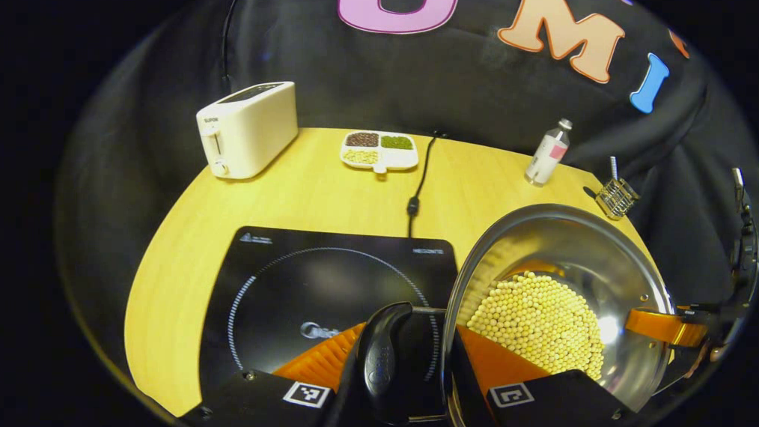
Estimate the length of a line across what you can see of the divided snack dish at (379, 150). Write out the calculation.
Physical size ~ 16.0 cm
Opposite edges: (340, 152), (418, 152)
Apparent size = 418 - 340 = 78 px
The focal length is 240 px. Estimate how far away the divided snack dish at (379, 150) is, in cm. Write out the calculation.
Distance from the camera = focal length * physical size / apparent size = 240 * 16.0 / 78 = 49.2 cm
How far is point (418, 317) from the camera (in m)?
0.18
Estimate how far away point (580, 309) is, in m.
0.19
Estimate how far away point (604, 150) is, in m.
0.54
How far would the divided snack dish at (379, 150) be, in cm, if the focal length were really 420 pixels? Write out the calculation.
Distance from the camera = focal length * physical size / apparent size = 420 * 16.0 / 78 = 86.2 cm
